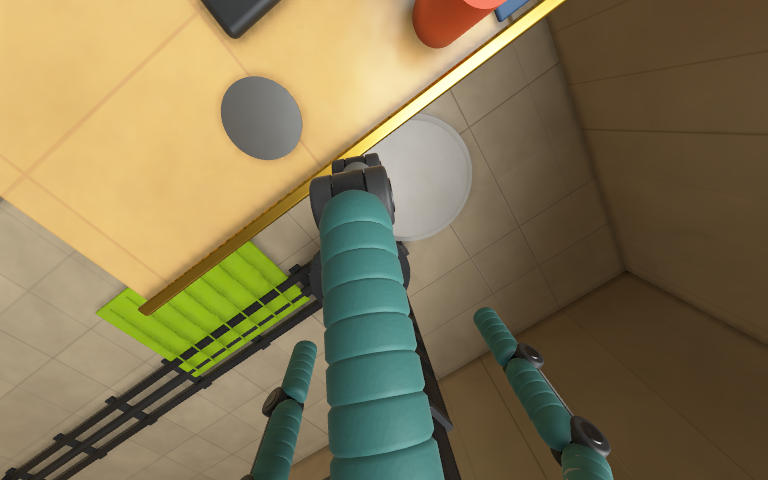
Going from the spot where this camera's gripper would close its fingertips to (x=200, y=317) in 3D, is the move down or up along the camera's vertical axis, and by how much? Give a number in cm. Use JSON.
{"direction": "down", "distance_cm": 37.1}

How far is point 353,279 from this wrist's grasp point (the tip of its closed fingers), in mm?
129

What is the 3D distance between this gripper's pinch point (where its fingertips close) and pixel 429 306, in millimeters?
1484

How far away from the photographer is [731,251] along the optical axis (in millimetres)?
994

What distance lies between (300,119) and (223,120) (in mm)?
87

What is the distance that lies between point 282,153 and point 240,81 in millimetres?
84

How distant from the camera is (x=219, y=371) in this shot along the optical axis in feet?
5.063

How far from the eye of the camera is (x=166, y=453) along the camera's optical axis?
181.4cm

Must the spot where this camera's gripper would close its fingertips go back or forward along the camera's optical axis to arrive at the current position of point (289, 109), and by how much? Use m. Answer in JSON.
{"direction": "forward", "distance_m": 0.144}

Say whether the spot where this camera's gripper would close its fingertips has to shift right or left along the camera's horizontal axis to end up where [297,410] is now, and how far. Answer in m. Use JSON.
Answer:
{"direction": "left", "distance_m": 0.047}

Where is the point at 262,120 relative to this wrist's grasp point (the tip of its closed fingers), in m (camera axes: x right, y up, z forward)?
(-0.144, 0.171, 0.145)

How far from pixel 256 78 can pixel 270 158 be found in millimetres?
86

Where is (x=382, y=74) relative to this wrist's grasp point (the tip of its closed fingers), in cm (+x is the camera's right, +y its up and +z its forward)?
(-0.3, 22.5, 14.5)

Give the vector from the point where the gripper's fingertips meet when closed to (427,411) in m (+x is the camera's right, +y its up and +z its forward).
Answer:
(0.005, 0.005, -0.134)

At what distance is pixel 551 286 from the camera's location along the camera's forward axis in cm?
163.8

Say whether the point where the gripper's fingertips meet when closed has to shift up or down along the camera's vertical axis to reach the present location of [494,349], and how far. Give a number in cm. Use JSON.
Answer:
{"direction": "down", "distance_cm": 3.2}

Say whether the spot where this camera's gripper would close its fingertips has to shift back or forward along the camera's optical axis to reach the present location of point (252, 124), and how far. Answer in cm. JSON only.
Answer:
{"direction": "forward", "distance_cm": 14.5}

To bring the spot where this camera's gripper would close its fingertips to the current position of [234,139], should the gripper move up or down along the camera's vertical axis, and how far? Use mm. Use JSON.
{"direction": "up", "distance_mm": 150}

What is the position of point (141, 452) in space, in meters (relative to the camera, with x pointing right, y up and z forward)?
(-1.595, -1.398, 1.782)

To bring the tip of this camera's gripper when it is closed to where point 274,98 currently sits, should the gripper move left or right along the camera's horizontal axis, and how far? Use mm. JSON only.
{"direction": "left", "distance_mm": 127}
